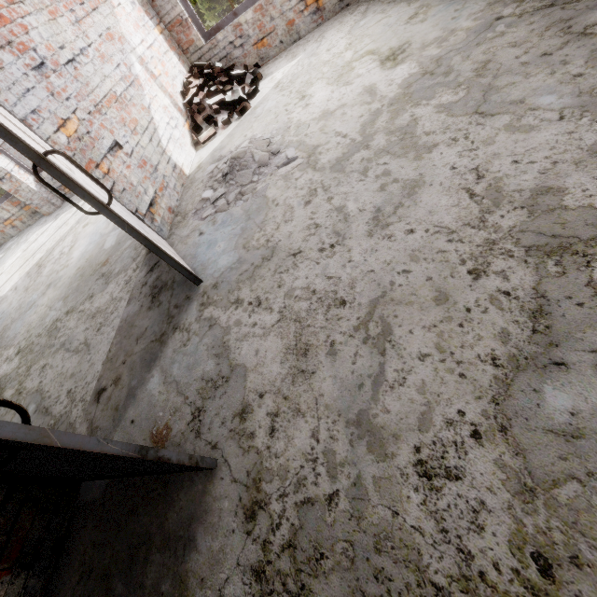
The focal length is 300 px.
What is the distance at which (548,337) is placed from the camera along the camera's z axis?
3.95 feet

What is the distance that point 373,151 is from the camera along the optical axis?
7.89 feet

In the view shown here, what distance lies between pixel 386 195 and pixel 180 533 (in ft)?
7.64

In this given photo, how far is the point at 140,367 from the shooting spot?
94.7 inches

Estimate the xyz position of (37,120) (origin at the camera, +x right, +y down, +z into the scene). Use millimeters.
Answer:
(-2182, -1487, 2498)

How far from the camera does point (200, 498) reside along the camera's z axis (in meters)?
1.57

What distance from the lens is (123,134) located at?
3.32 metres

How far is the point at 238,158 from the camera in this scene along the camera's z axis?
3270 millimetres

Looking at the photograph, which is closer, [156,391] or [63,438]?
[63,438]

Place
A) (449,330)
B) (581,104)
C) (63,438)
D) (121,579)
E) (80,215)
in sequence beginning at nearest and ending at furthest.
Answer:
1. (63,438)
2. (449,330)
3. (121,579)
4. (581,104)
5. (80,215)

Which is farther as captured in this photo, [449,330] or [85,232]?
[85,232]

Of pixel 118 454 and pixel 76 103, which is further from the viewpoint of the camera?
pixel 76 103

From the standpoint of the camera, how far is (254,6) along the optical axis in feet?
15.2

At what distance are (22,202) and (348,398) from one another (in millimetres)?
9701

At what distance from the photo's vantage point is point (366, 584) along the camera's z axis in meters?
1.08

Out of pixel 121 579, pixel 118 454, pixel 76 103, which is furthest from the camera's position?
pixel 76 103

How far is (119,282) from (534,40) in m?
4.32

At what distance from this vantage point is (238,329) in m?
2.09

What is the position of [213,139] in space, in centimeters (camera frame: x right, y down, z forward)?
(-127, -237, 446)

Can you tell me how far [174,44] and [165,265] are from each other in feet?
14.1

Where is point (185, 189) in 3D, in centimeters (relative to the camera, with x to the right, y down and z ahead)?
(-150, -144, 395)

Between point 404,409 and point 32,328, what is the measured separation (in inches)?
191

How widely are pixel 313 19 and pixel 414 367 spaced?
5.84m
